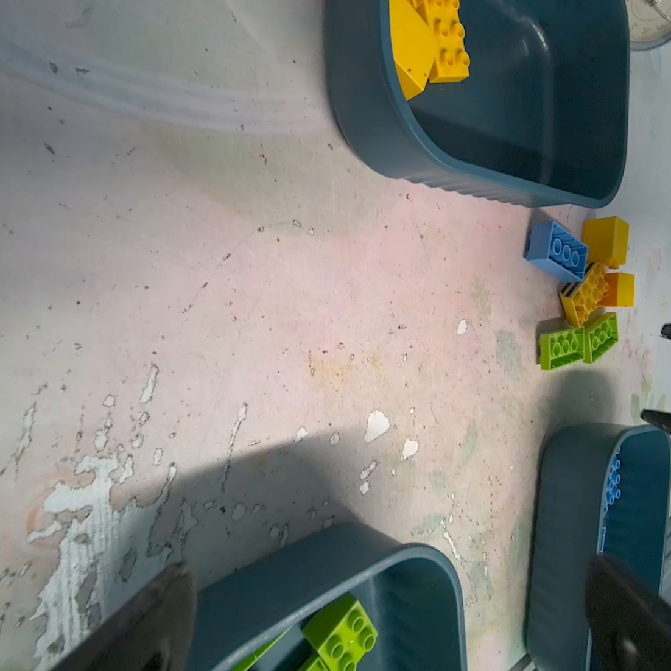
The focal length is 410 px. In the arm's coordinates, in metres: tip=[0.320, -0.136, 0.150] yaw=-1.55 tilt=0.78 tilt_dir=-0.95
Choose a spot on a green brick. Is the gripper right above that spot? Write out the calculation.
Green brick: at (340, 631)
Where the gripper would land: (204, 433)
Error right in the image ≈ 0.065 m
Error up in the image ≈ -0.114 m
Image right, in the arm's axes = (cos(yaw), sin(yaw)) = (cos(-1.55), sin(-1.55)) = (0.021, -1.000)
Image up, in the arm's axes = (-sin(yaw), cos(yaw)) = (1.000, 0.021)
Move = error right × image right + error up × image up = 0.065 × (0.021, -1.000) + (-0.114) × (1.000, 0.021) = (-0.113, -0.067) m
Goal = tip + move = (0.320, -0.136) + (-0.113, -0.067) = (0.207, -0.203) m
Distance to move = √((-0.113)² + (-0.067)²) = 0.131 m
Lined up (within 0.02 m)? 0.131 ≥ 0.02, so no
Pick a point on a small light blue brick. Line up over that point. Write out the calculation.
Small light blue brick: at (556, 251)
Where the gripper would land: (204, 433)
Error right in the image ≈ 0.286 m
Error up in the image ≈ 0.105 m
Image right, in the arm's axes = (cos(yaw), sin(yaw)) = (cos(-1.55), sin(-1.55)) = (0.021, -1.000)
Image up, in the arm's axes = (-sin(yaw), cos(yaw)) = (1.000, 0.021)
Move = error right × image right + error up × image up = 0.286 × (0.021, -1.000) + 0.105 × (1.000, 0.021) = (0.111, -0.284) m
Goal = tip + move = (0.320, -0.136) + (0.111, -0.284) = (0.431, -0.420) m
Distance to move = √(0.111² + (-0.284)²) = 0.305 m
Lined up before the move (within 0.02 m)? 0.305 ≥ 0.02, so no
